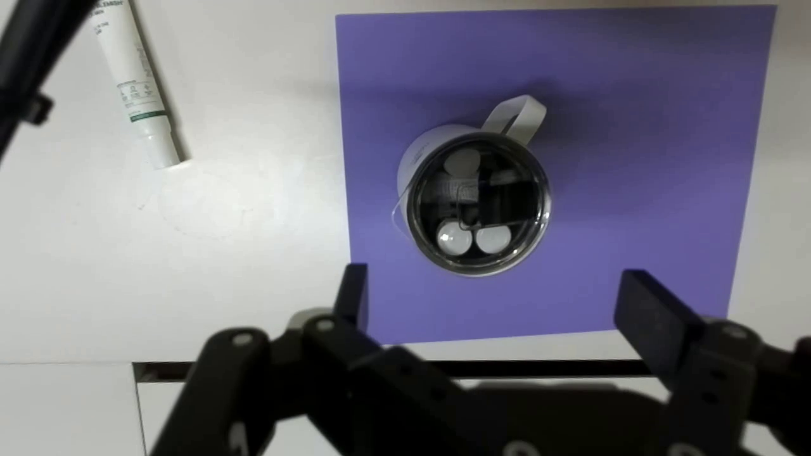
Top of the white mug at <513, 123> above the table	99 millimeters
